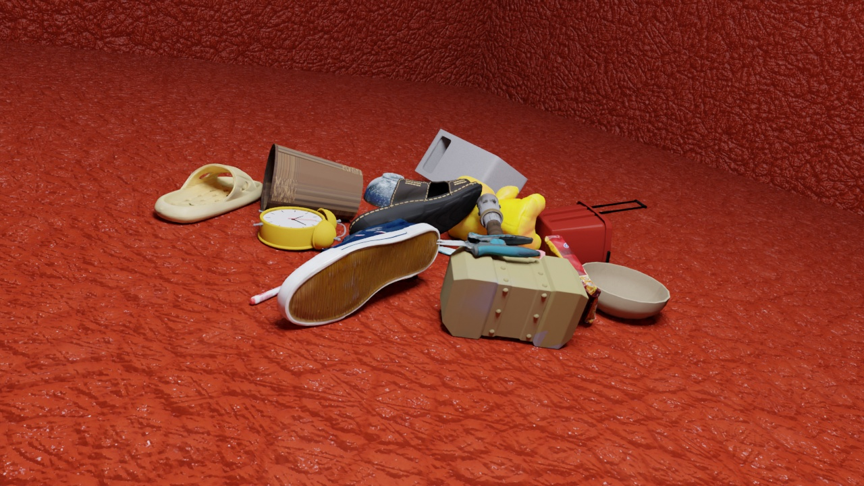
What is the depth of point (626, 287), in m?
1.023
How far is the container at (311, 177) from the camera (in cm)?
117.0
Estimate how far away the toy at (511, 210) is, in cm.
116.6
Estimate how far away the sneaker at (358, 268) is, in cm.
89.6
